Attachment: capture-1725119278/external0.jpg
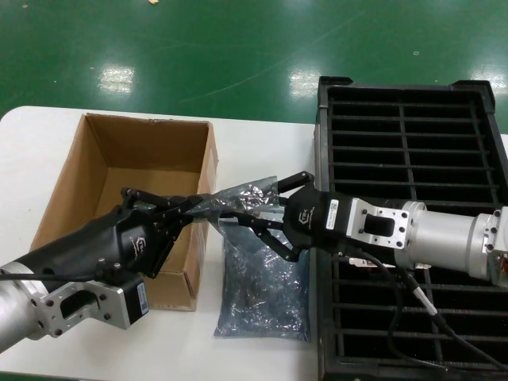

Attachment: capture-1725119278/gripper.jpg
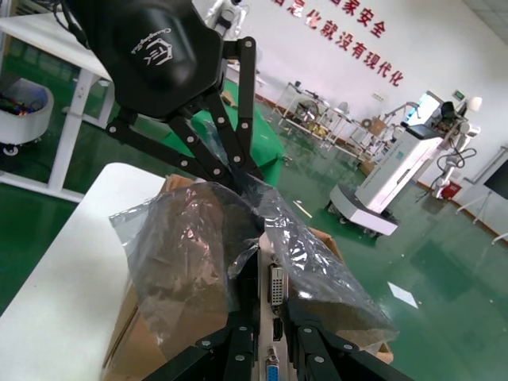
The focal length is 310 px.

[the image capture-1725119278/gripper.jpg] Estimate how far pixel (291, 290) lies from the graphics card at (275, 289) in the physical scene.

Approximately 0.01 m.

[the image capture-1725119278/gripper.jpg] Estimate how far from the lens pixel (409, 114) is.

Approximately 5.73 m.

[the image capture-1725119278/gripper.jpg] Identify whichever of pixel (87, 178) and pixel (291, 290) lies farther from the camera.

Pixel (87, 178).

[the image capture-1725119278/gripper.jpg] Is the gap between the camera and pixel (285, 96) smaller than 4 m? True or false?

False.

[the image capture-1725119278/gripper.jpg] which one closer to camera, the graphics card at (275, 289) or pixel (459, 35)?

The graphics card at (275, 289).

